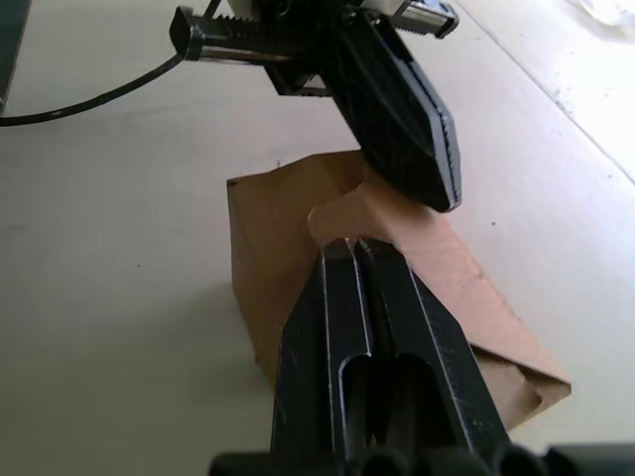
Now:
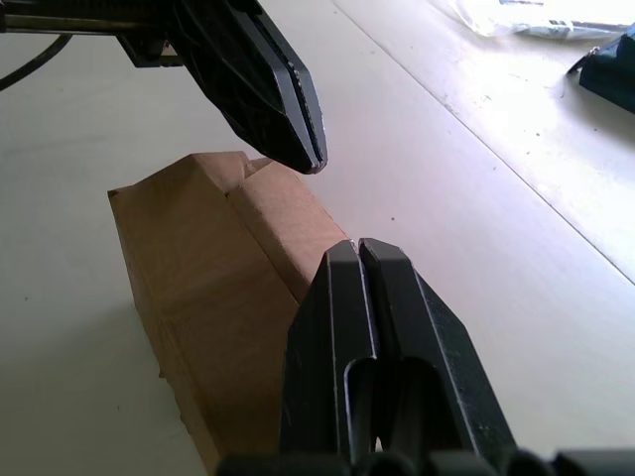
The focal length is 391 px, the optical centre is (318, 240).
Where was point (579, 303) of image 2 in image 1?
out of view
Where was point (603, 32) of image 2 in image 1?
out of view
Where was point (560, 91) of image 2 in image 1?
out of view
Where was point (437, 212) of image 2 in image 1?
[541, 220]
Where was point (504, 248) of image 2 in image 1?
[616, 267]
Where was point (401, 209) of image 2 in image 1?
[502, 214]
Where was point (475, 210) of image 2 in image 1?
[585, 222]
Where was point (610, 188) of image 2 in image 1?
out of view
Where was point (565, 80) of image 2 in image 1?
out of view
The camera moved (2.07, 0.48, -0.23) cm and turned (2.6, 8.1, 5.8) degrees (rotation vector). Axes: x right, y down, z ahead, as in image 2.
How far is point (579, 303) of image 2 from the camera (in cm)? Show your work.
Match in image 1: out of view, so can't triangulate
Depth by eye ≈ 21.3 cm
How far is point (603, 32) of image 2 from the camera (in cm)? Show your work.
Match in image 1: out of view, so can't triangulate
Depth by eye ≈ 42.7 cm
